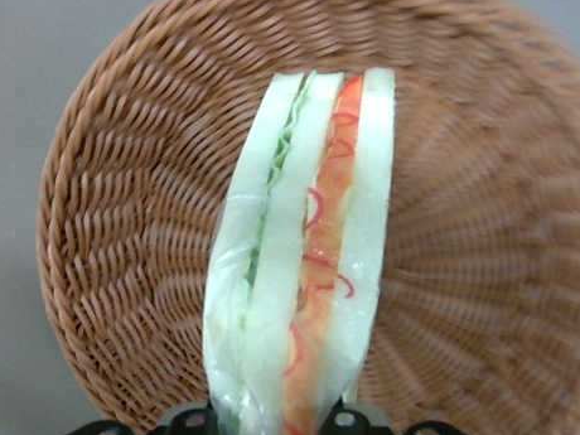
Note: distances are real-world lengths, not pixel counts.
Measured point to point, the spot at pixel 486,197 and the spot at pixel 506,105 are 5.0 centimeters apart.
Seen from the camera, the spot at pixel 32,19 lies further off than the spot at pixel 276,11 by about 6.6 centimeters.
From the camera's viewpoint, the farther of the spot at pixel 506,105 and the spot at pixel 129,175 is the spot at pixel 129,175.
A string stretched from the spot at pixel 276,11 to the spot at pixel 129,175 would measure 11.8 centimeters.
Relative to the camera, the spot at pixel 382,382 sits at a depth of 28.3 centimeters.
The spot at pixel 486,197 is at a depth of 24.6 centimeters.
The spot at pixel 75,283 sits 26.6 centimeters from the camera.
